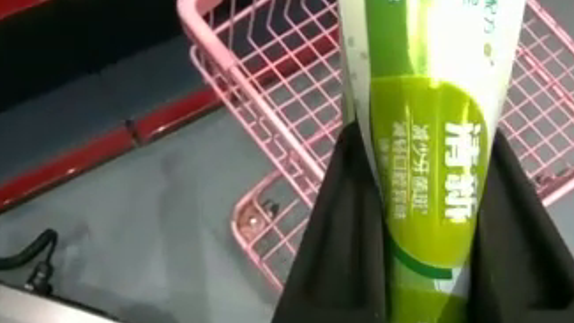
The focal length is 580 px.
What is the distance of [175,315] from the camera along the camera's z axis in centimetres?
111.5

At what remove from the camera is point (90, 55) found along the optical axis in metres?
1.086

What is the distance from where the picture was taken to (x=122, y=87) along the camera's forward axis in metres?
1.132

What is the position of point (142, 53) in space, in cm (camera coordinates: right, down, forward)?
(-27.6, -20.4, 115.3)

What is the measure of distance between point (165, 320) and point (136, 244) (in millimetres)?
152

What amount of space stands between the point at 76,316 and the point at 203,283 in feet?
0.996

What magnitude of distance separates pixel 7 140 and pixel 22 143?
0.025m

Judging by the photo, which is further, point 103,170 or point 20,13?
point 103,170

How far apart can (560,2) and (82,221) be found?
1256 mm

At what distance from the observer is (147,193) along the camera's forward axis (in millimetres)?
1171

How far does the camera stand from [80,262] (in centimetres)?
113.1

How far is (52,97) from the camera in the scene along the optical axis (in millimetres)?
1120

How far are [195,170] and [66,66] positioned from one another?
0.296 m

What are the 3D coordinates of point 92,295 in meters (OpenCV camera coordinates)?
(-0.352, 0.245, 1.117)

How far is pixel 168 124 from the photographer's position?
116.4 centimetres

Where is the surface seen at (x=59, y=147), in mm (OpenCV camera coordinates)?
(-404, -25, 1098)

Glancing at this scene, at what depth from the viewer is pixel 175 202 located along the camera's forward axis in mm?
1170

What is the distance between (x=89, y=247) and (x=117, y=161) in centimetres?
17.1

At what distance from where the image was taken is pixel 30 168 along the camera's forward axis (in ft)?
3.580
